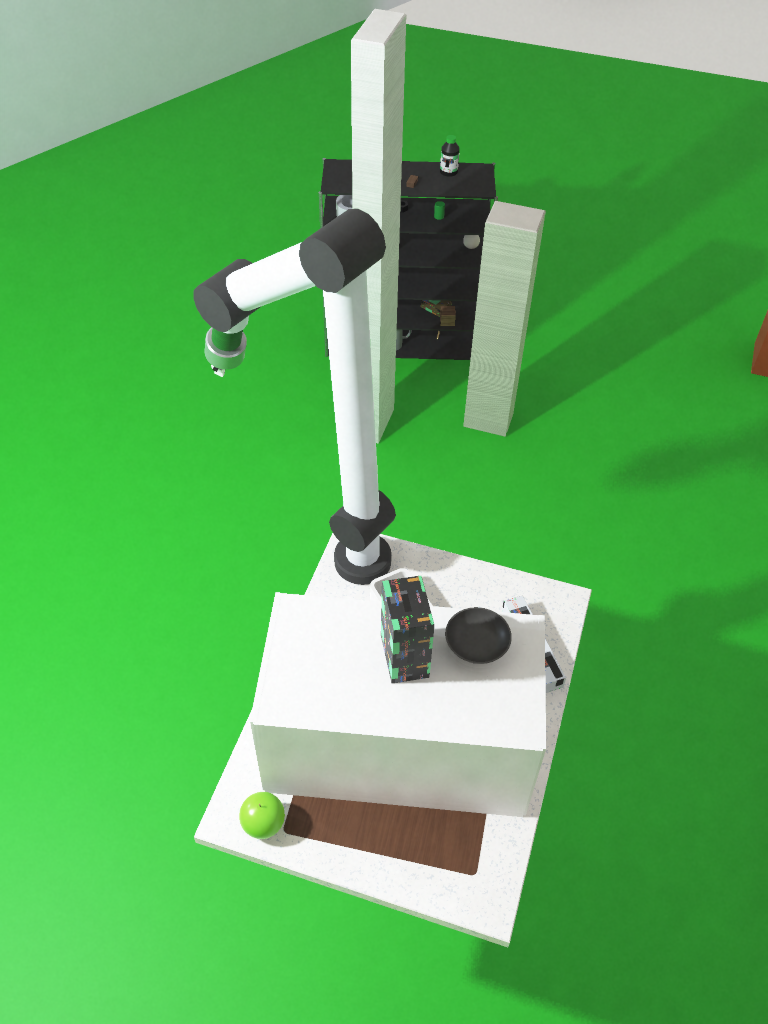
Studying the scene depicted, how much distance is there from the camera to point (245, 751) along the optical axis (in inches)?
73.84

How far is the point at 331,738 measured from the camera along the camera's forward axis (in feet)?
5.36

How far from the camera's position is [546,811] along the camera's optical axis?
257.2cm

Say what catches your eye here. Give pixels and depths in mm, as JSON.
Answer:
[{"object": "bowl", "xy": [478, 635], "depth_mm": 1731}]

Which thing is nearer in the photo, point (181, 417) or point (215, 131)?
point (181, 417)

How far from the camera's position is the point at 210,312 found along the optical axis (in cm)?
179.3

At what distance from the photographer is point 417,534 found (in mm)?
3149

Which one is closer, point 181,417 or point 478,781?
point 478,781

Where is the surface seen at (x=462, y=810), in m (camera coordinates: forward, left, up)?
(1.803, -0.142, -0.541)

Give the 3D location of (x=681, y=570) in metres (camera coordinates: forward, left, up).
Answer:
(3.074, -0.919, -0.181)

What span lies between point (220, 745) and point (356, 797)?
964 millimetres

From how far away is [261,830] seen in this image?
67.78 inches

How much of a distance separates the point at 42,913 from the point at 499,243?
213.4 cm

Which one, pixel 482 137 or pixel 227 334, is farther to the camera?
pixel 482 137

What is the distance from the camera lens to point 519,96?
16.152ft

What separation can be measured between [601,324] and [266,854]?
8.745 ft

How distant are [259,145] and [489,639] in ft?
11.60

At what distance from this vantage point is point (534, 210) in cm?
285.7
